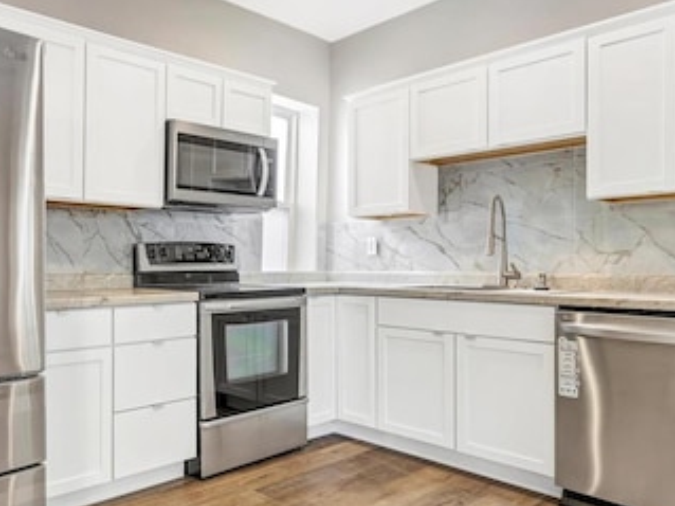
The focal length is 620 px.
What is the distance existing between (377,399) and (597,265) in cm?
129

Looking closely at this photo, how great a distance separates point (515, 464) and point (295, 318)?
1257mm

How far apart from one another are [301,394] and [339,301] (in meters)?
0.60

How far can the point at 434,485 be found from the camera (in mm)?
3008

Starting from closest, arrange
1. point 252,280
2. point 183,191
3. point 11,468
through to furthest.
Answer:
point 11,468 → point 183,191 → point 252,280

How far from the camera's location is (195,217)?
3674mm

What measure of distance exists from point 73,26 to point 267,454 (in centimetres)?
232

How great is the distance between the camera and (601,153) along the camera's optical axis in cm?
318

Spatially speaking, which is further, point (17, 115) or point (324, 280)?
point (324, 280)

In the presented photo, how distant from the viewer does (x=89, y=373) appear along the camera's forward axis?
243 cm

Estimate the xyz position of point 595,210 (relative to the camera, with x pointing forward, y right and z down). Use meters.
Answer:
(3.49, 1.25, -0.20)

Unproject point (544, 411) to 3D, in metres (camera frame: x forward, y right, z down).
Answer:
(2.93, 0.87, 0.70)

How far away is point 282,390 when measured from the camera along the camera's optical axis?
130 inches

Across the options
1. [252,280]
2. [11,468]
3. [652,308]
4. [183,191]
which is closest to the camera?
[11,468]

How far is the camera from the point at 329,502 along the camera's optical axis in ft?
8.89

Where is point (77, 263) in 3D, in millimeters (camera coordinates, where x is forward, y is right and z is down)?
(3015, -1343, 50)

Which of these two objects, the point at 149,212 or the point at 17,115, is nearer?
the point at 17,115

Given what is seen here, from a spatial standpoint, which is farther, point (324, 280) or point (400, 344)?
point (324, 280)

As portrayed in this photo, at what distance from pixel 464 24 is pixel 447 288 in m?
1.59

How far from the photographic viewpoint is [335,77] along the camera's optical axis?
182 inches

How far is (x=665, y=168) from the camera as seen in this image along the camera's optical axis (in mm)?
3018

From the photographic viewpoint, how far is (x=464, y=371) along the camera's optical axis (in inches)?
125

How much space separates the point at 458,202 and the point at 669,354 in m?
1.65
